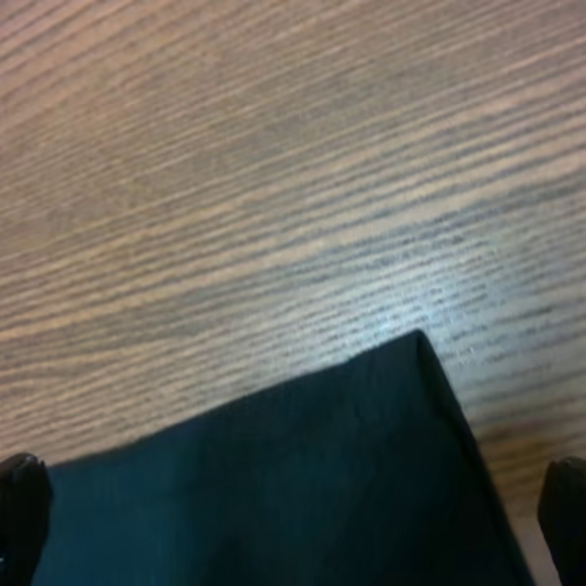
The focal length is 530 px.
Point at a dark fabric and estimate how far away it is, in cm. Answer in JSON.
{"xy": [319, 485], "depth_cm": 14.8}
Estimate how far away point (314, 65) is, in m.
0.177
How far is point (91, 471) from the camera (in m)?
0.168
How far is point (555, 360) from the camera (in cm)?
13.8
